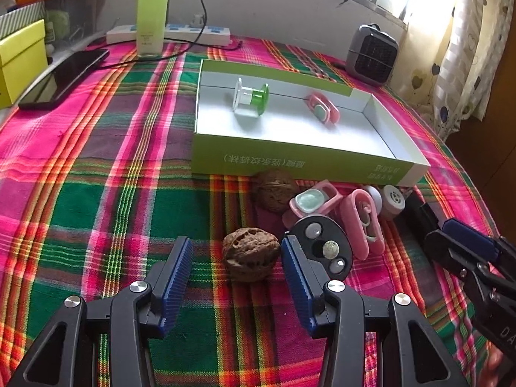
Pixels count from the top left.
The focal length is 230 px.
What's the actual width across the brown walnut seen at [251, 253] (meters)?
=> Approximately 0.029 m
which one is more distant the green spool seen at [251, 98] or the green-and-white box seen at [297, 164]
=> The green spool
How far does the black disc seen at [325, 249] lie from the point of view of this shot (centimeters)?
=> Approximately 11.7 cm
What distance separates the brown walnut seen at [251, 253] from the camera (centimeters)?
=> Approximately 10.9 cm
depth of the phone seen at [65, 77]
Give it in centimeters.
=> Approximately 22.5 cm
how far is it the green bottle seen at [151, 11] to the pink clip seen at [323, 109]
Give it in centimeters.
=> Approximately 28.5 cm
